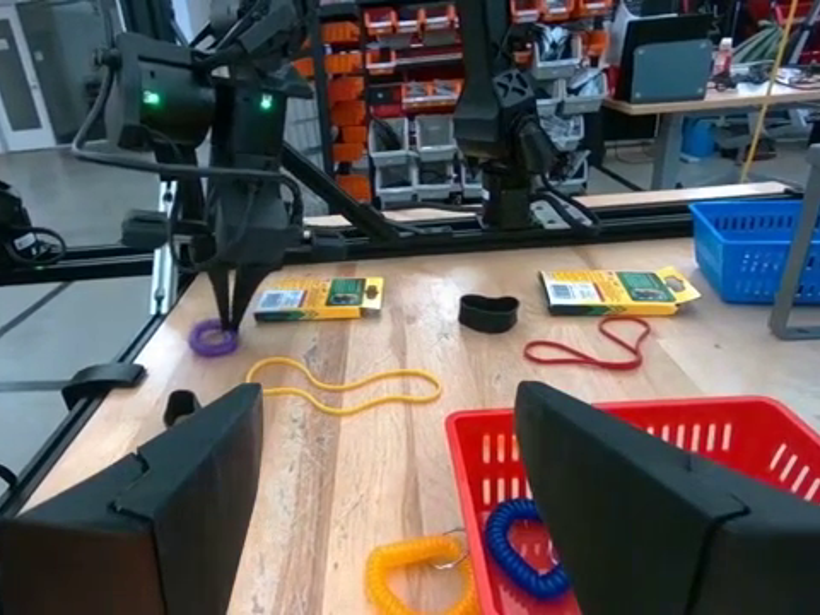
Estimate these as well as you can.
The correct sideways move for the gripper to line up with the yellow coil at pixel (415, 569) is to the right.
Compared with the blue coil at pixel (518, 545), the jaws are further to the left in the image.
